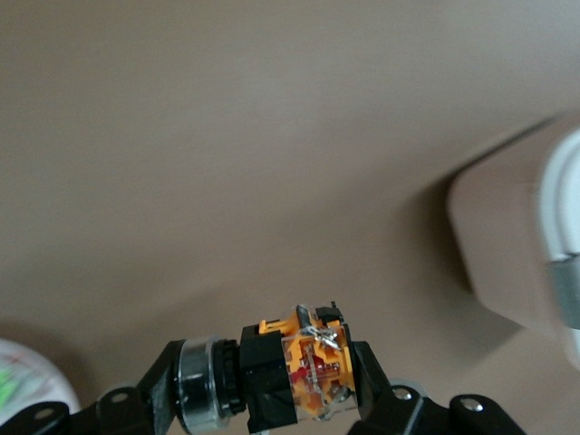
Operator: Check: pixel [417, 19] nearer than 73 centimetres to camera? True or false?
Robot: True.
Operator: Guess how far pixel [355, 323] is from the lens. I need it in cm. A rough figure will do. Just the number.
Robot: 40
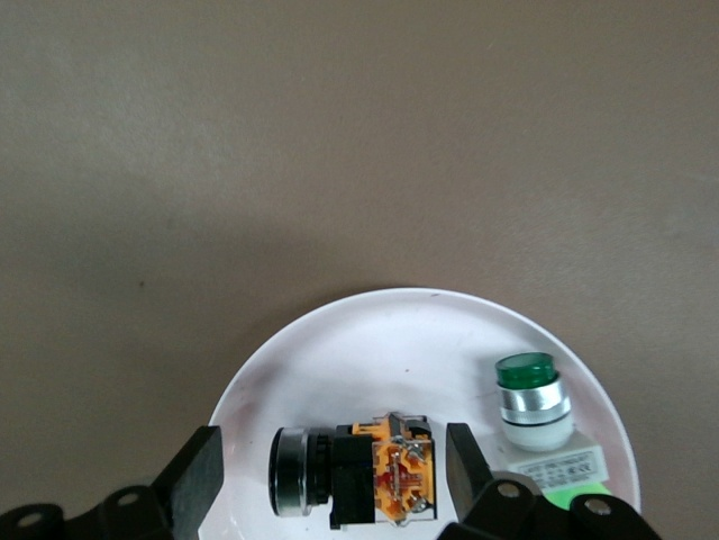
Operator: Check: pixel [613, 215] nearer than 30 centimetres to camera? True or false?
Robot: True.
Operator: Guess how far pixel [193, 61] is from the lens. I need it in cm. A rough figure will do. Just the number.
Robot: 20
